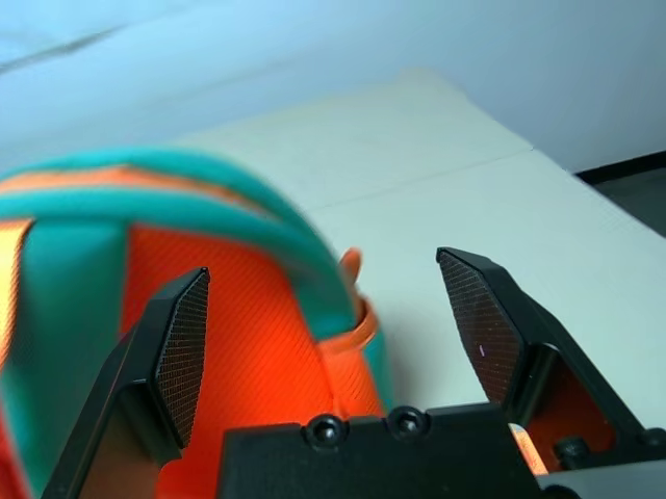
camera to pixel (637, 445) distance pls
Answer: 6.4 cm
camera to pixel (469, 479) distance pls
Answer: 5.7 cm
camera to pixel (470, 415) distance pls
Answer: 6.6 cm
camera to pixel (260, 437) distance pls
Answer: 6.6 cm
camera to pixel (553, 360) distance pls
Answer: 8.4 cm
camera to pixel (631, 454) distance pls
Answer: 6.3 cm
